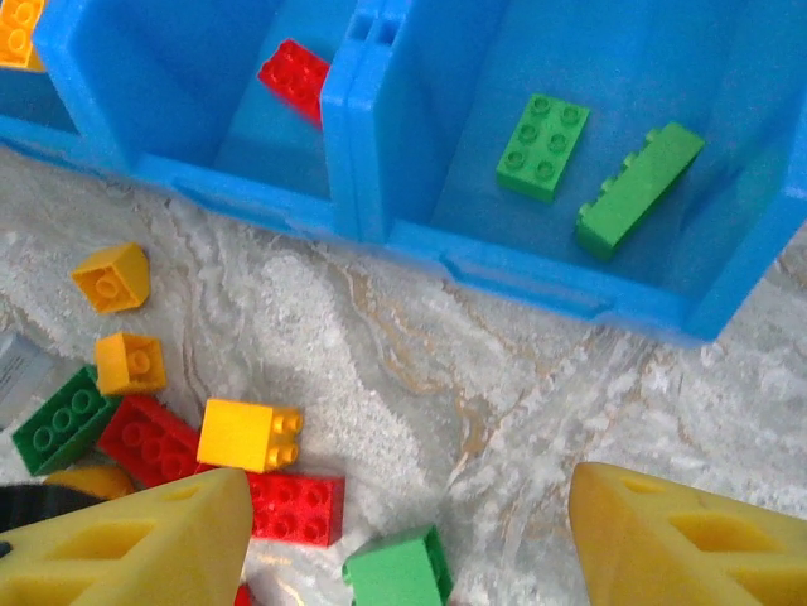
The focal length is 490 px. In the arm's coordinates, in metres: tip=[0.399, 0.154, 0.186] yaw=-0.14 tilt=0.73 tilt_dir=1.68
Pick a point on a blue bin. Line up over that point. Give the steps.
Blue bin: pixel (505, 270)
Where the gripper would land: (481, 455)
Offset right in the picture ≈ 0.019 m
Offset up in the picture ≈ 0.078 m
Picture right, in the arm's axes = (cos(yaw), sin(yaw)) = (cos(-0.14), sin(-0.14)) = (0.990, -0.140)
Picture up, in the arm's axes = (-sin(yaw), cos(yaw)) = (0.140, 0.990)
Move = offset right × picture right + offset up × picture up = 0.019 × (0.990, -0.140) + 0.078 × (0.140, 0.990) = (0.030, 0.075) m
New position = tip + move = (0.399, 0.154) + (0.030, 0.075) = (0.429, 0.229) m
Length of the move = √(0.030² + 0.075²) = 0.081 m
Already lined up (within 0.02 m)? 0.081 ≥ 0.02, so no
